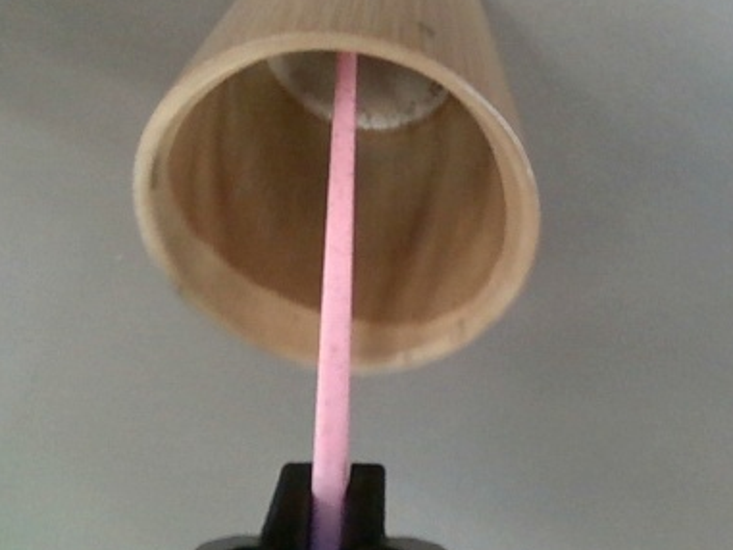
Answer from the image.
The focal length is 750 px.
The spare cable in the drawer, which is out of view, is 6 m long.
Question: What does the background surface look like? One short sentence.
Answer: It's a plain, smooth grey surface.

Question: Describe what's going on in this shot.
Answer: A black gripper at the bottom edge is holding a thin pink stick. The far end of the stick reaches into the open mouth of a round, light wood-coloured container. The background is plain grey.

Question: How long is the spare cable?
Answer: 6 m

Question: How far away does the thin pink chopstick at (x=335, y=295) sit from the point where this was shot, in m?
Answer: 0.171m

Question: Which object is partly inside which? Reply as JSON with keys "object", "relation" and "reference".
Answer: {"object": "pink stick", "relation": "partly inside", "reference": "wooden cylindrical container"}

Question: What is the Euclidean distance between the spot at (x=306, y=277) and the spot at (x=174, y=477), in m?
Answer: 0.238m

